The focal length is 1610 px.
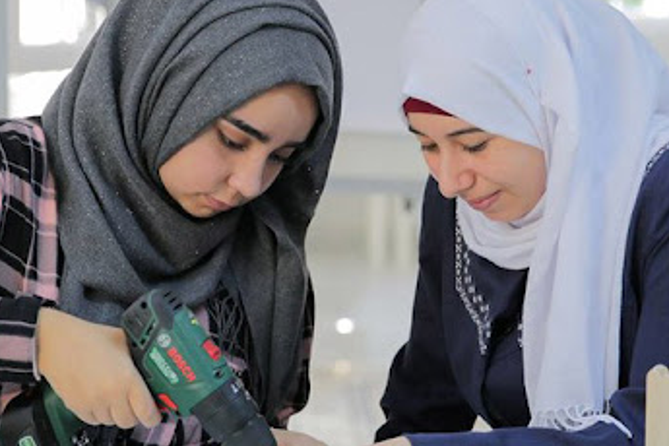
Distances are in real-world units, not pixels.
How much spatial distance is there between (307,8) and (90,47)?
27cm

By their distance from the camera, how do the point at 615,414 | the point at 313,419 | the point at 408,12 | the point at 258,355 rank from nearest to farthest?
the point at 615,414
the point at 258,355
the point at 408,12
the point at 313,419

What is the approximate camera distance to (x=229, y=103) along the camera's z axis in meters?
1.81

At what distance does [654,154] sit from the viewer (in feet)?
6.02

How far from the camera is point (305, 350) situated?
2.15 m

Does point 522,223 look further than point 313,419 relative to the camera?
No

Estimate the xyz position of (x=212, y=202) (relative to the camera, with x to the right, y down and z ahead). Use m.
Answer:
(-0.14, -0.02, 1.90)

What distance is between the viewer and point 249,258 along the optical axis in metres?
2.08

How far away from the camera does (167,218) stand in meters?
1.94

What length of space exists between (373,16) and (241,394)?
197 cm

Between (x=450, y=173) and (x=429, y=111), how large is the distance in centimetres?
8

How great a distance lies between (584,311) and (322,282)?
5274 millimetres

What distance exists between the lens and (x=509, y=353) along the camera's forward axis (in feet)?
6.45

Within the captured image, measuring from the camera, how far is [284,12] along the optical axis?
187 centimetres

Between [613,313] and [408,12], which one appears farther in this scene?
[408,12]

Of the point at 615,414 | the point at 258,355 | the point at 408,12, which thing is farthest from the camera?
the point at 408,12

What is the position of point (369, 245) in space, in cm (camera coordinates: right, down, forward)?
(17, 11, 789)

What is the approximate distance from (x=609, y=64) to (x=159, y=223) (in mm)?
567

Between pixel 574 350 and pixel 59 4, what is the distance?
63.8 inches

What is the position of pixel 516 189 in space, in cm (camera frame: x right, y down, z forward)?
(21, -4, 187)

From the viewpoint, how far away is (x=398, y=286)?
6.90 m

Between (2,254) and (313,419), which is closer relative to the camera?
(2,254)

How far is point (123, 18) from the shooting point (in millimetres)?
1937
